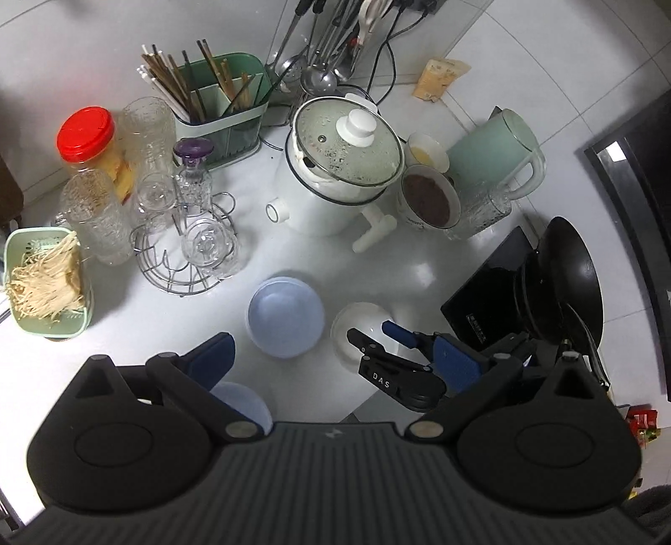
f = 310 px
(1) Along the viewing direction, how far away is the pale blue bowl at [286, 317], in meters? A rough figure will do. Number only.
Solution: 0.49
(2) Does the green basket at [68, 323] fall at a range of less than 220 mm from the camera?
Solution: No
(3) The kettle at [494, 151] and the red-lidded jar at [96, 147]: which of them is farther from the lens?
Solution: kettle
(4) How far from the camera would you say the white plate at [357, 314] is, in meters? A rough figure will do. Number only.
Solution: 0.49
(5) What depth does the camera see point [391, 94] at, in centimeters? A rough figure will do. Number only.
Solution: 81
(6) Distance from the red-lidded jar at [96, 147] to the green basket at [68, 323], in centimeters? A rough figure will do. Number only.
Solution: 23
